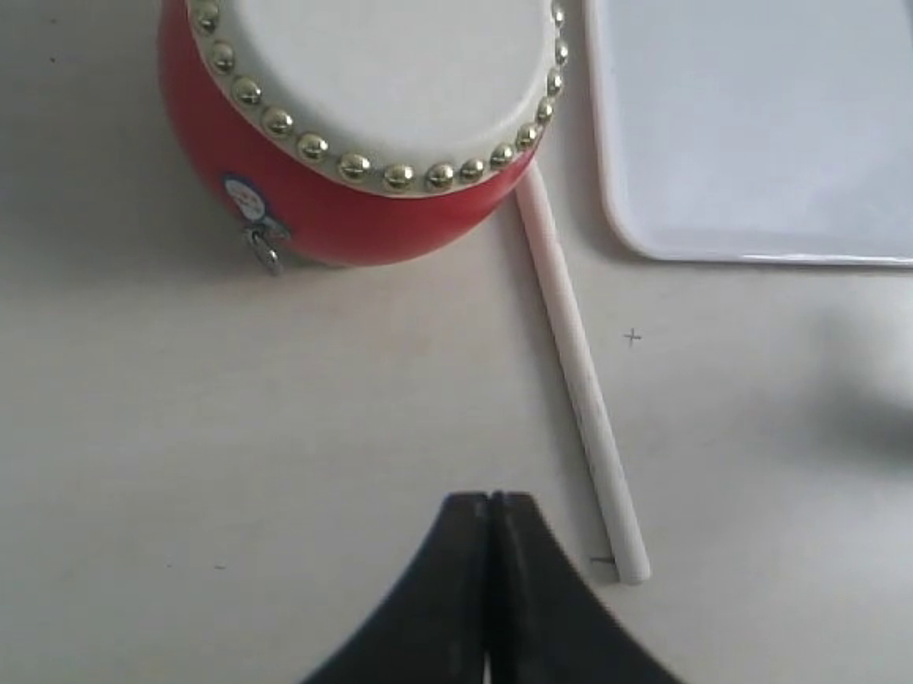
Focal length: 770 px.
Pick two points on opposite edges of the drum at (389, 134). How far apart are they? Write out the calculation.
Actual span ≈ 12.3 cm
Edges: (177, 134), (541, 134)
Span in pixels = 541 − 177 = 364 px
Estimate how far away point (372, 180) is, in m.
0.236
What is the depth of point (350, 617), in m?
0.307
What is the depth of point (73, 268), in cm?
29.2
